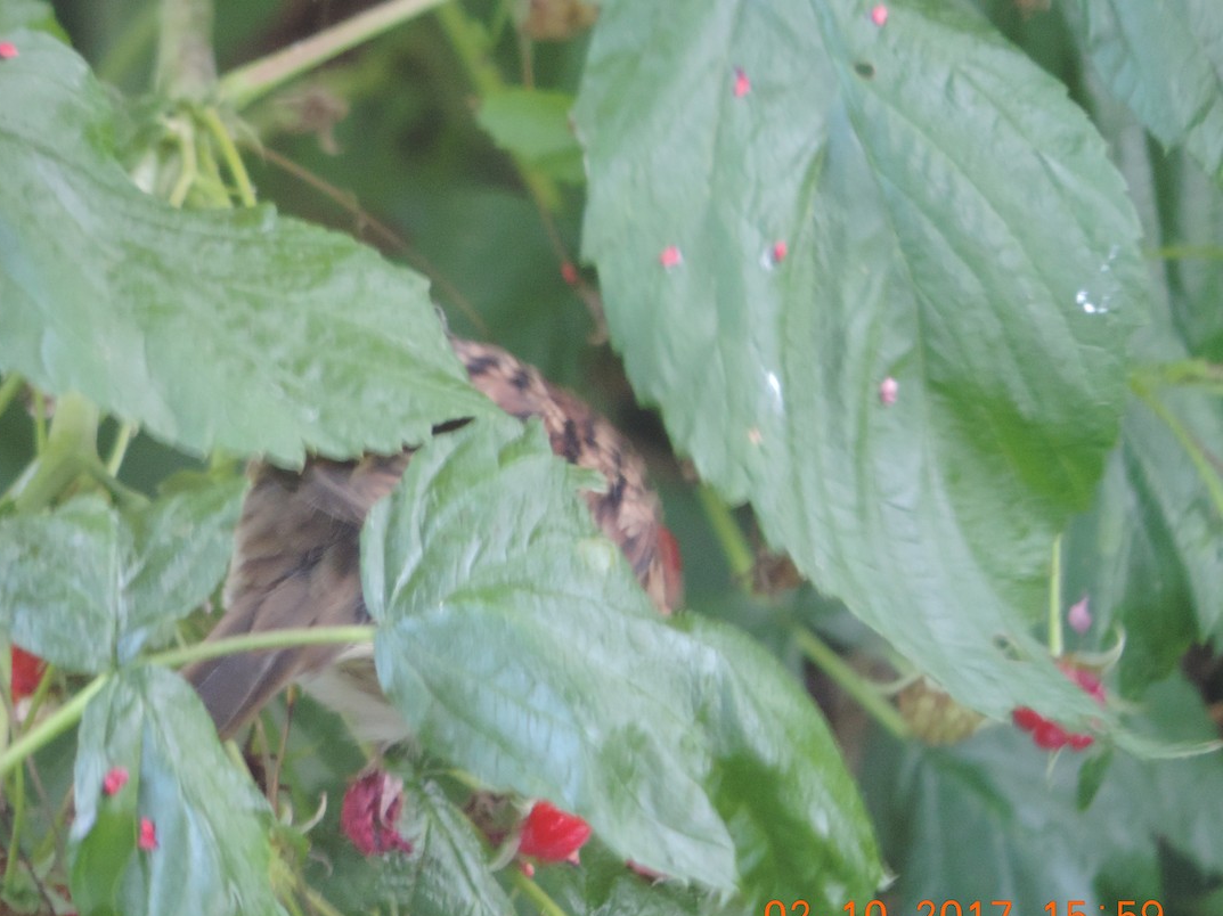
As the crow flies, the bird near (327, 533) to the red raspberry near (1052, 729) is 174 millimetres.
Measured in 3D, the distance from pixel (989, 163) to pixel (341, 873) is 192 millimetres.
For pixel (416, 825) versus the red raspberry near (1052, 729), closer to the camera is pixel (416, 825).
Between pixel (416, 825) and pixel (1158, 806), the distance is 296 millimetres.
Looking through the camera, pixel (1158, 806) is about 479 millimetres away.
From the lens, the bird near (327, 533) is about 320 millimetres away.
The estimated depth of pixel (341, 873) from the camera is 293 millimetres.
